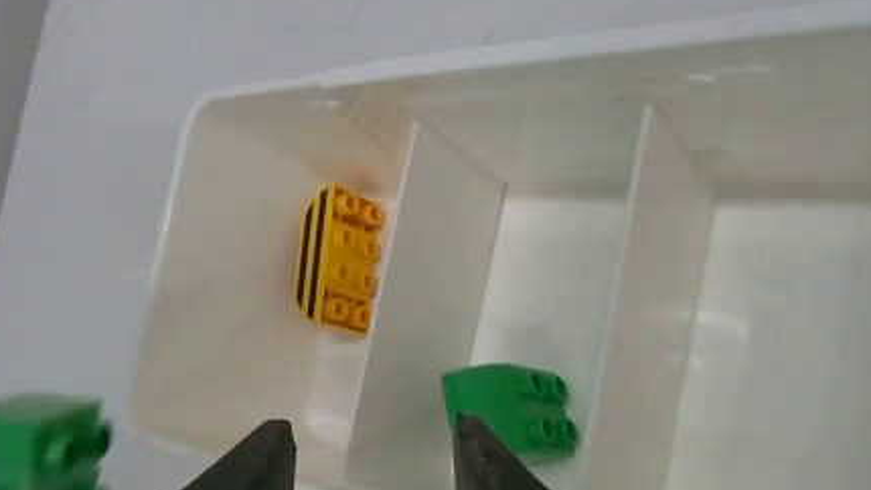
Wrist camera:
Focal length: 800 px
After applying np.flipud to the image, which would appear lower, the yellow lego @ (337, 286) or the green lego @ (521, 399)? The yellow lego.
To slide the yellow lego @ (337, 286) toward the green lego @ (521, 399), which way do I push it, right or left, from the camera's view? Right.
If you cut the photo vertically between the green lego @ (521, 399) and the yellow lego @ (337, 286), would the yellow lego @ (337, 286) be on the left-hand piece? Yes.
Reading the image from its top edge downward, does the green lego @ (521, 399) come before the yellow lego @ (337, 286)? No.
